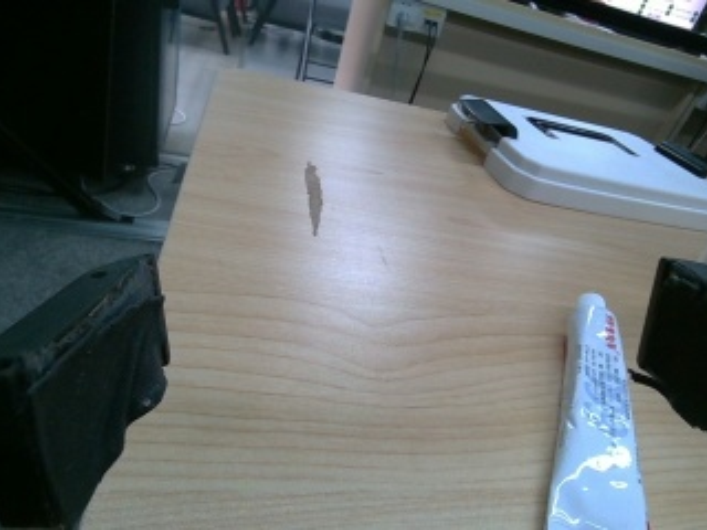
> Is pixel <385, 142> more than 90 cm from where the picture was taken? Reply YES or NO.
NO
> Would you say the tube @ <593, 425> is behind pixel <546, 166>, depth-wise, from the camera's view? Reply YES or NO.
NO
> In this picture, how far from the camera is the lid @ <593, 166>?
~39.5 cm
> Which one is less deep in the scene, pixel <440, 363> or pixel <65, 93>?
pixel <440, 363>
> Depth-wise, which is further back, pixel <164, 71> or pixel <666, 162>?
pixel <164, 71>
> Camera distance of pixel <487, 153>?
~40.3 cm
> Straight-line distance, pixel <440, 363> to pixel <487, 153>?
~26.1 cm
